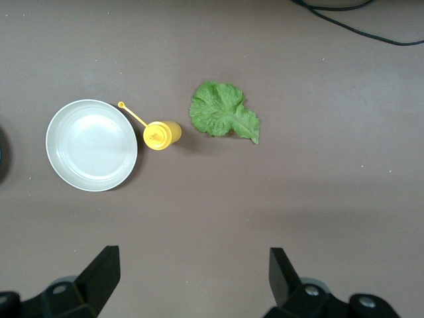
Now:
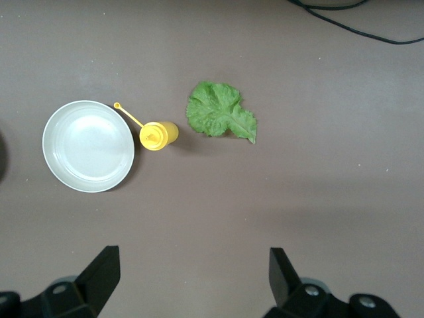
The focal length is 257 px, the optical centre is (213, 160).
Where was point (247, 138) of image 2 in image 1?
[250, 138]
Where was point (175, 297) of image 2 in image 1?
[177, 297]
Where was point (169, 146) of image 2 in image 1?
[173, 145]
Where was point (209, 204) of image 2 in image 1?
[211, 204]
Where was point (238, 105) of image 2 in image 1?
[241, 105]
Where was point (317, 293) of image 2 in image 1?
on the gripper
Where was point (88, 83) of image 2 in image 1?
[92, 82]
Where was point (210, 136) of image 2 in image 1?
[213, 136]
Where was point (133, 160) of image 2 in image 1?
[136, 160]
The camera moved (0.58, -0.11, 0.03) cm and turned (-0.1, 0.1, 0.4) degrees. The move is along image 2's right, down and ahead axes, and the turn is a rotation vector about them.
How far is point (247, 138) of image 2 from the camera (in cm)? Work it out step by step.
Same point in image 1: (250, 138)
Lens distortion: small
Without the rotation = (250, 138) rotated by (0.1, -0.1, -0.4) degrees = (249, 137)
Parallax in x = 249 - 247 = 2 px, too small to triangulate
Depth ≈ 56.4 cm
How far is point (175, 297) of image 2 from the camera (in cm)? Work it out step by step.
Same point in image 1: (177, 297)
Lens distortion: small
Without the rotation = (177, 297) rotated by (0.1, -0.1, -0.4) degrees = (178, 297)
Parallax in x = 178 - 175 = 3 px, too small to triangulate
Depth ≈ 62.3 cm
